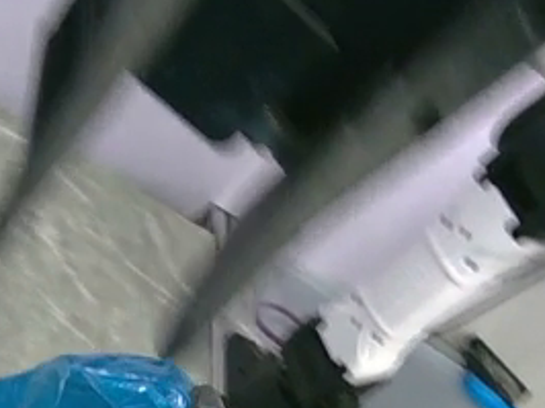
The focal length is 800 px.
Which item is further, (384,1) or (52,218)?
(52,218)

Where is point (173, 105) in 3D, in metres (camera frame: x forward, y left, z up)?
(0.228, 0.028, 0.027)

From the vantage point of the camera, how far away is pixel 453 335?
1200 mm

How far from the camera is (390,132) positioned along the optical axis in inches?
7.27

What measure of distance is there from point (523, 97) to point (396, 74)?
2.220ft

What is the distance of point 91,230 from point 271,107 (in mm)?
578

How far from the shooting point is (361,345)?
0.639 meters

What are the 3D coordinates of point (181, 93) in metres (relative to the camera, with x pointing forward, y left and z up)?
(0.226, 0.025, 0.030)

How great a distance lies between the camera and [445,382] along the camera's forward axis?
1102mm

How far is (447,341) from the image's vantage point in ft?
3.893

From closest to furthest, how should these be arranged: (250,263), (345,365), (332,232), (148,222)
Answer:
1. (250,263)
2. (345,365)
3. (148,222)
4. (332,232)

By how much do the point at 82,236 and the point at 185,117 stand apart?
553 millimetres

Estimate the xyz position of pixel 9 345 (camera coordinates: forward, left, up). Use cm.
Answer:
(61.0, 20.7, -11.0)

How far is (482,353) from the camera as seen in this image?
1194 millimetres

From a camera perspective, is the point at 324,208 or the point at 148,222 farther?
the point at 148,222

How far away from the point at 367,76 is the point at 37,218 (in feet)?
1.906

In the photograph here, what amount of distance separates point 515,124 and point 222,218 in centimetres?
47.0

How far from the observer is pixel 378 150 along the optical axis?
0.605ft

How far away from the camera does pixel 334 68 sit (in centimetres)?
21.1

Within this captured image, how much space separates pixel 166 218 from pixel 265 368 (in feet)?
0.705

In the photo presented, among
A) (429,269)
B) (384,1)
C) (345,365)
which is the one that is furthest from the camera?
(345,365)

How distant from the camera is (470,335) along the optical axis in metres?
1.214
